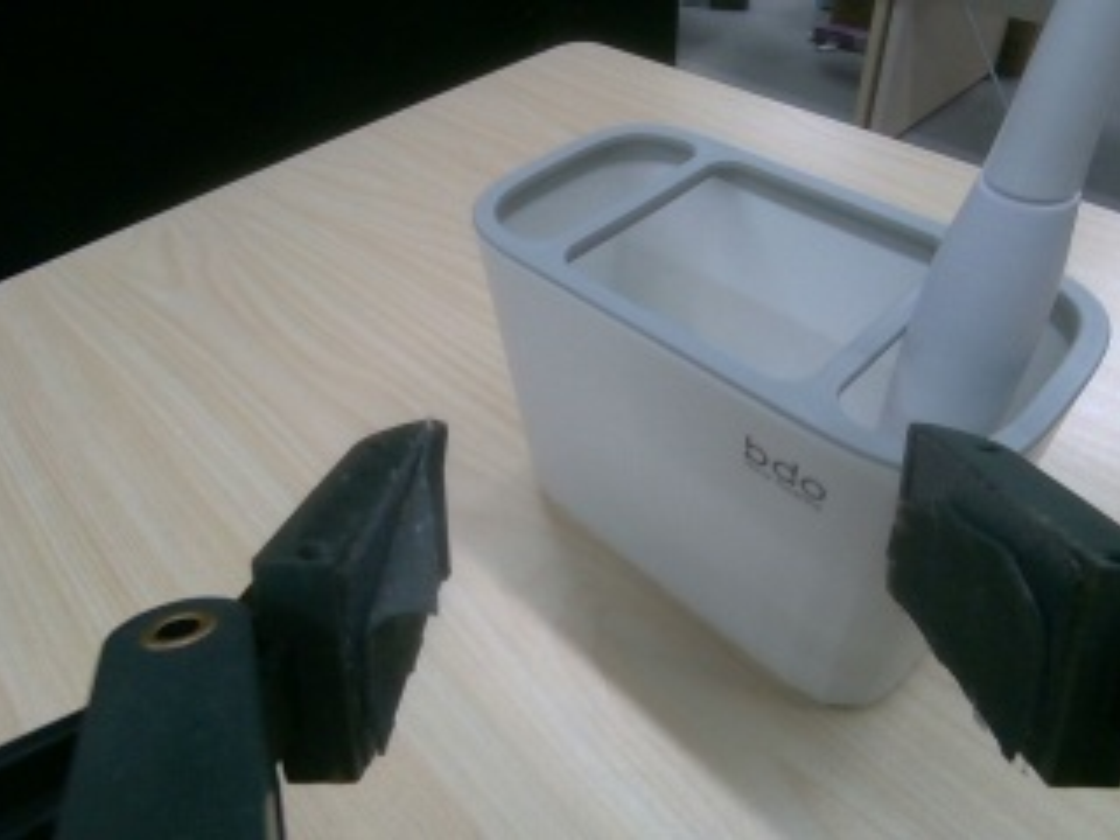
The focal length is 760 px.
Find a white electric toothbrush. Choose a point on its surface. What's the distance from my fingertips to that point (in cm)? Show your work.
Where the fingertips would meet: at (660, 464), depth ≈ 11.2 cm
White electric toothbrush: at (981, 313), depth ≈ 13.8 cm
Ahead = object depth − fingertip depth = 13.8 − 11.2 = 2.6 cm
Right of the fingertips ≈ 6.1 cm
Down from the fingertips ≈ -2.6 cm
Distance = √(ahead² + right² + down²) = √(2.6² + 6.1² + (-2.6)²) = 7.1 cm
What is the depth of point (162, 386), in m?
0.33
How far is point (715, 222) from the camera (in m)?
0.23
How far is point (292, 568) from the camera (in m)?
0.07
